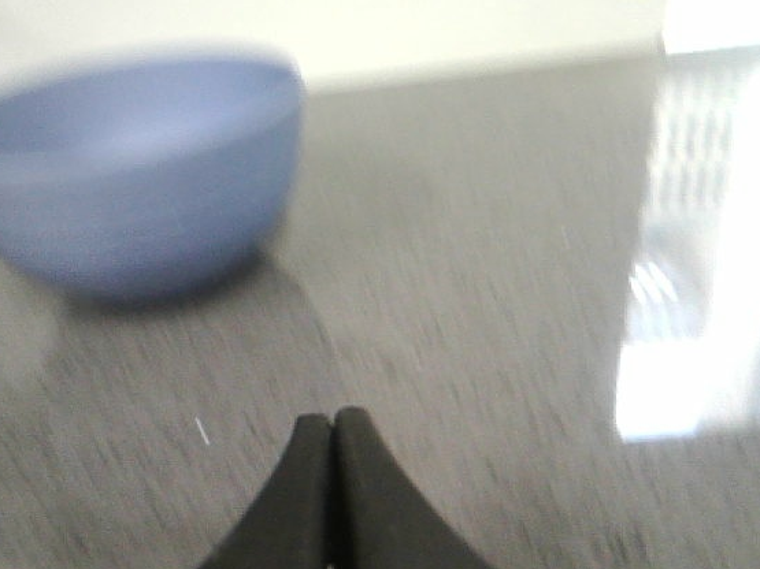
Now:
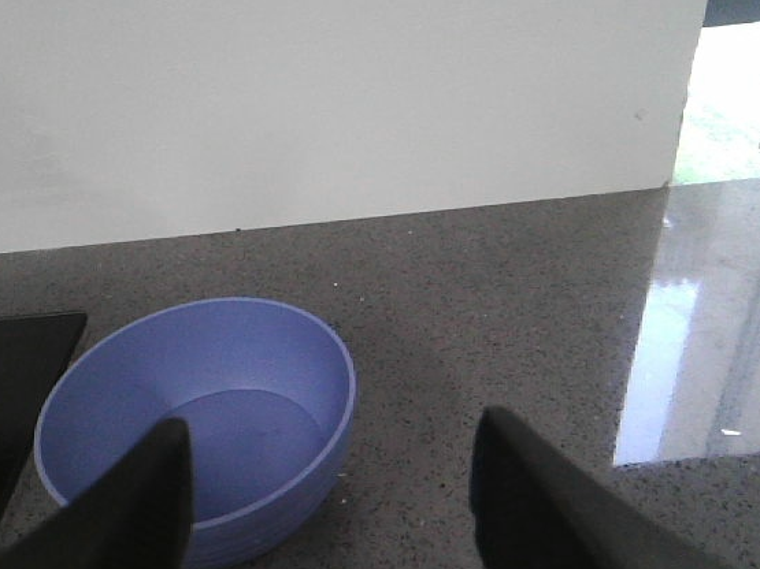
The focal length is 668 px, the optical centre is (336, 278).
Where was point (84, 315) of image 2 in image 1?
hidden
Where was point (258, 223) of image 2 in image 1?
hidden
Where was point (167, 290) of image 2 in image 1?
hidden
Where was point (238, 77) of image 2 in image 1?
out of view
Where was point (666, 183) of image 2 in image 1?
[660, 52]
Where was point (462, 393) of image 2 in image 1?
[437, 189]
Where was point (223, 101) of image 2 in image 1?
out of view
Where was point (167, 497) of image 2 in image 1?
on the gripper
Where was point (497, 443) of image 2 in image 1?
on the gripper
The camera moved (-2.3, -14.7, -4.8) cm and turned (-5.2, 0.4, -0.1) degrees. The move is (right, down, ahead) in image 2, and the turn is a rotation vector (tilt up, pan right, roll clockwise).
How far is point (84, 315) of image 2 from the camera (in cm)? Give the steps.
In image 1: hidden, so can't triangulate
Depth ≈ 49.3 cm
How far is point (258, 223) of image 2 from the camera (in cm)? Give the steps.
In image 1: hidden, so can't triangulate
Depth ≈ 58.3 cm
